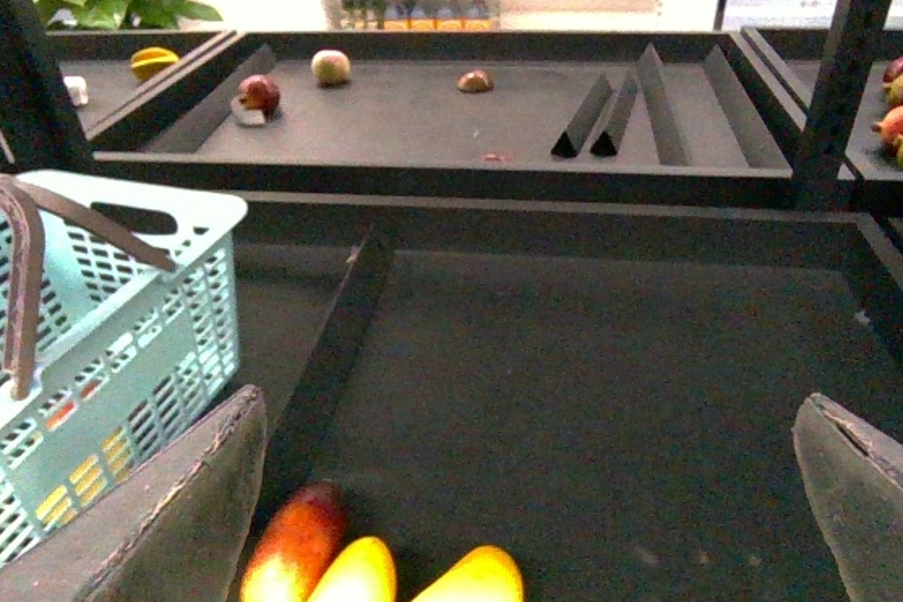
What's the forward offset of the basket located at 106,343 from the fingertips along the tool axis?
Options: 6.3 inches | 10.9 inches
10.9 inches
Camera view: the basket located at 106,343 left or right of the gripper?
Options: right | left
left
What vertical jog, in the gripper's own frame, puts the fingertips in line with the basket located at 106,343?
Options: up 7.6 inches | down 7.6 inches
down 7.6 inches
